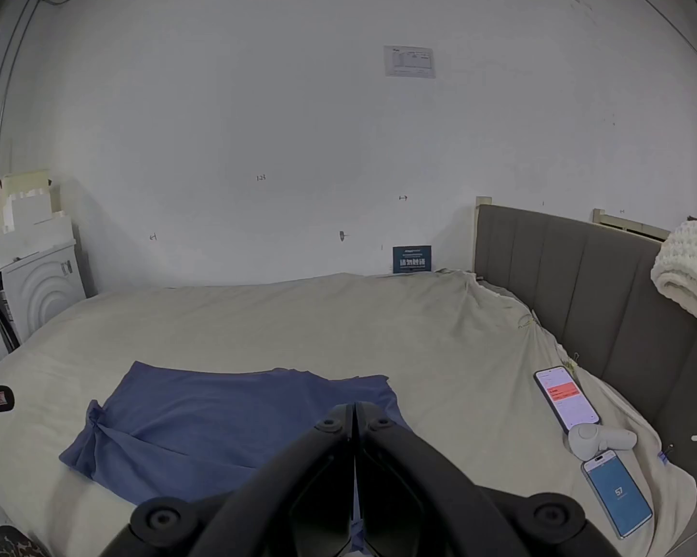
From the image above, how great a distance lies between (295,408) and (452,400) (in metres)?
0.280

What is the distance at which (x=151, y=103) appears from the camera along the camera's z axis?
0.971 meters

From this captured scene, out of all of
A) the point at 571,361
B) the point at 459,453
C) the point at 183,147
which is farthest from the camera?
the point at 183,147

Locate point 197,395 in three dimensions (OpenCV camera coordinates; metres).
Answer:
(-0.310, 0.236, 0.472)

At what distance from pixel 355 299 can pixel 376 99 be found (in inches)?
33.44

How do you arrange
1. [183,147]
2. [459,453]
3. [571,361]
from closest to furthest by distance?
[459,453] → [571,361] → [183,147]

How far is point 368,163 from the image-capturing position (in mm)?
1097

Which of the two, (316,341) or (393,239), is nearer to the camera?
(316,341)

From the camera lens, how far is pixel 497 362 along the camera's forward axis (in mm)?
508

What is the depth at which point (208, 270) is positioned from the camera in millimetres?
1235

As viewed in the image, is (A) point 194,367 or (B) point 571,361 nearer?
(B) point 571,361

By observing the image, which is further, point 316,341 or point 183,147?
point 183,147

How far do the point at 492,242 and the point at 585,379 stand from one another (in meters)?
0.644

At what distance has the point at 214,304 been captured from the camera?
0.941 m

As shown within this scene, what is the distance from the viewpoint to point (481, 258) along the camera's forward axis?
101.6 cm

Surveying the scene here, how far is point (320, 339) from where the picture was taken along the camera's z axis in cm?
67.6

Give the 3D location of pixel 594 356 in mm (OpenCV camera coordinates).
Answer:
(509, 158, 397)

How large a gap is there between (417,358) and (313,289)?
0.570 metres

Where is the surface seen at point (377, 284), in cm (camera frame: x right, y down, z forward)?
(11.4, 2.2, 105.6)

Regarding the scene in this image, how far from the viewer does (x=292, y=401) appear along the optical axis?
44.9 centimetres

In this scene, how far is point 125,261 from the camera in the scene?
1222 mm

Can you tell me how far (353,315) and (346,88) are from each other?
945 mm

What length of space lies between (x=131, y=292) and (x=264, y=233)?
800mm
